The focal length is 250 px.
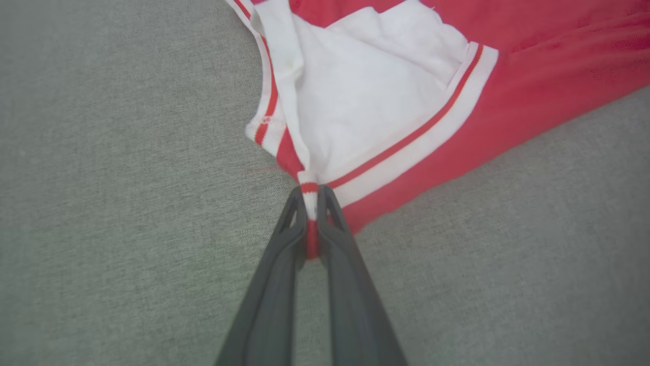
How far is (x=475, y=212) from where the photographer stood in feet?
0.446

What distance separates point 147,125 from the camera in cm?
15.6

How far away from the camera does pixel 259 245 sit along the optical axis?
13.1 centimetres

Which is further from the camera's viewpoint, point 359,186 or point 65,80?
point 65,80

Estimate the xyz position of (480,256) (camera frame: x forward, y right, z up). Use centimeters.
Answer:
(13.0, 8.3, -4.3)

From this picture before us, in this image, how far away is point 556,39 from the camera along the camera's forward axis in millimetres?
171

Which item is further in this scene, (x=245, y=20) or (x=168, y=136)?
(x=245, y=20)

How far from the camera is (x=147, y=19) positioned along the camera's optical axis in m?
0.197

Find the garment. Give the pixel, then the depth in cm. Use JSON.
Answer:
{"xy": [532, 65], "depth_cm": 16.2}

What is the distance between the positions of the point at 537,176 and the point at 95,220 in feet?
0.835

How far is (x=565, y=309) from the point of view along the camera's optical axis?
12.3 centimetres

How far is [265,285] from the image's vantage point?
0.206 ft

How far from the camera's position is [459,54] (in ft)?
0.535

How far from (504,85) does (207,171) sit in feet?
0.628

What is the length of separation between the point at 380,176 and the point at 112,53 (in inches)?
8.64

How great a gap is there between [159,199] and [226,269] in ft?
0.185

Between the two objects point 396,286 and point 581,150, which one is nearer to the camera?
point 396,286

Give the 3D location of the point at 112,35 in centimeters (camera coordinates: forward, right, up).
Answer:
(19.2, -17.0, 11.3)
